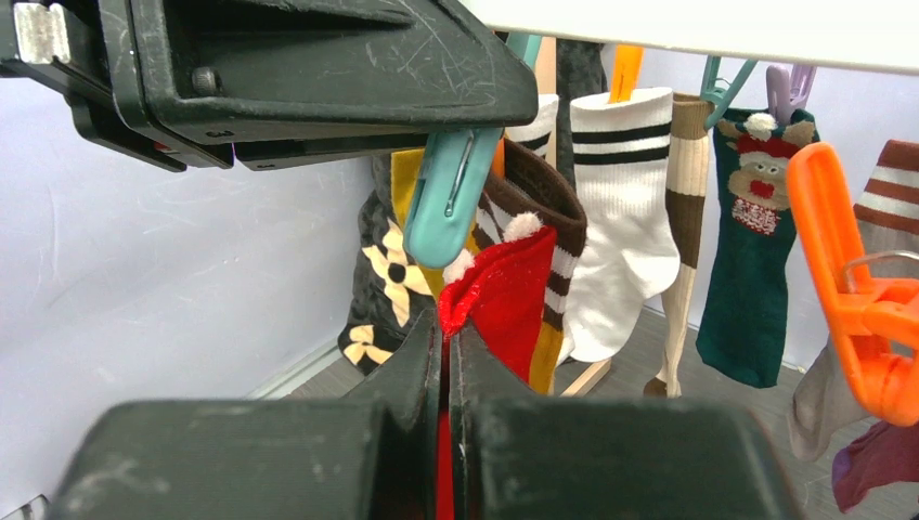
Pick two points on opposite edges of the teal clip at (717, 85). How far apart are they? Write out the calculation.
Actual size ≈ 2.6 cm
Endpoints: (703, 76), (734, 97)
Size in pixels = √((734 - 703)² + (97 - 76)²) = 37 px
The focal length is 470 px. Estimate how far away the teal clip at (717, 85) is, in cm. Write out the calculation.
Depth = focal length × actual size / size in pixels = 470 × 2.6 / 37 = 33.0 cm
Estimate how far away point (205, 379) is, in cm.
63.4
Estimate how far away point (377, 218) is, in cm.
65.0
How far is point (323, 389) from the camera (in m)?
0.639
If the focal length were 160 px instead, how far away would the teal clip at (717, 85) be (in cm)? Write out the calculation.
Depth = focal length × actual size / size in pixels = 160 × 2.6 / 37 = 11.2 cm
